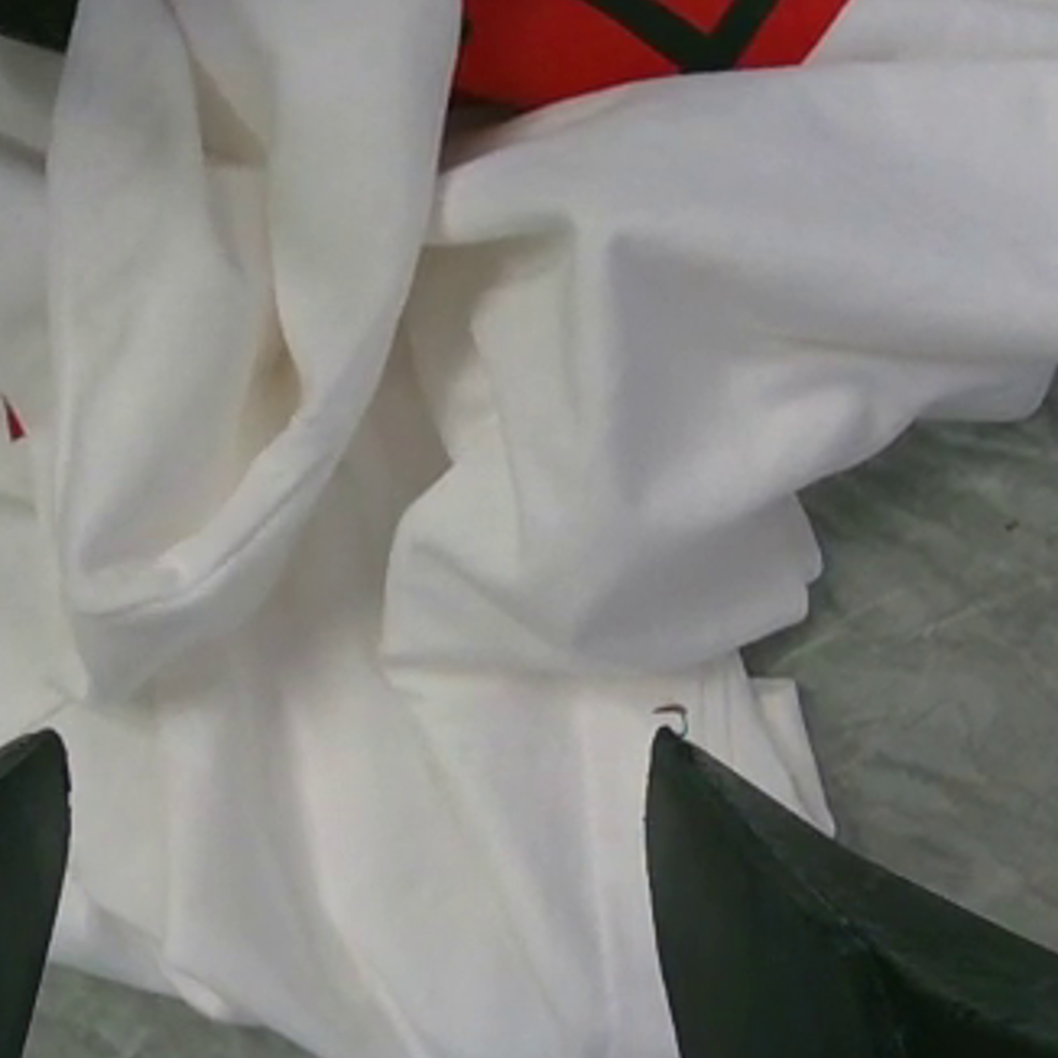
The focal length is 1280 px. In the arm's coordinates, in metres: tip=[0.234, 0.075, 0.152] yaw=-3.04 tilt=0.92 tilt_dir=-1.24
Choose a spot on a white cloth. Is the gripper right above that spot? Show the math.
White cloth: pixel (533, 355)
Where the gripper would land: (548, 703)
Error right in the image ≈ 0.007 m
Error up in the image ≈ 0.065 m
Image right, in the arm's axes = (cos(yaw), sin(yaw)) = (cos(-3.04), sin(-3.04)) = (-0.995, -0.101)
Image up, in the arm's axes = (-sin(yaw), cos(yaw)) = (0.101, -0.995)
Move = error right × image right + error up × image up = 0.007 × (-0.995, -0.101) + 0.065 × (0.101, -0.995) = (0.000, -0.065) m
Goal = tip + move = (0.234, 0.075) + (0.000, -0.065) = (0.234, 0.010) m
Distance to move = √(0.000² + (-0.065)²) = 0.065 m
Lined up (within 0.02 m)? 0.065 ≥ 0.02, so no
